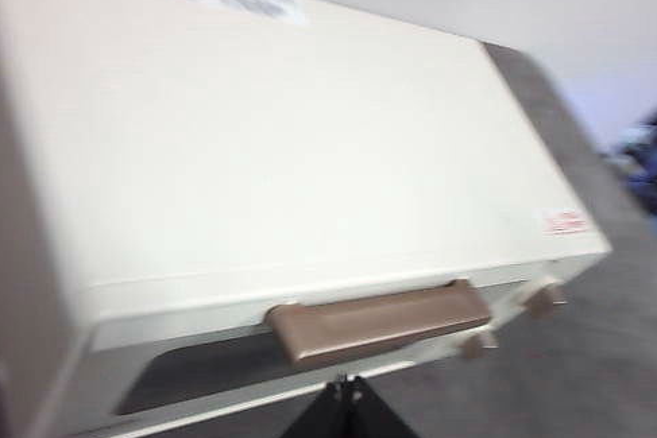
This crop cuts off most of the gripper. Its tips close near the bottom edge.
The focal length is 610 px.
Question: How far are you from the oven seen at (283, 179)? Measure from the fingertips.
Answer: Something like 19.1 cm.

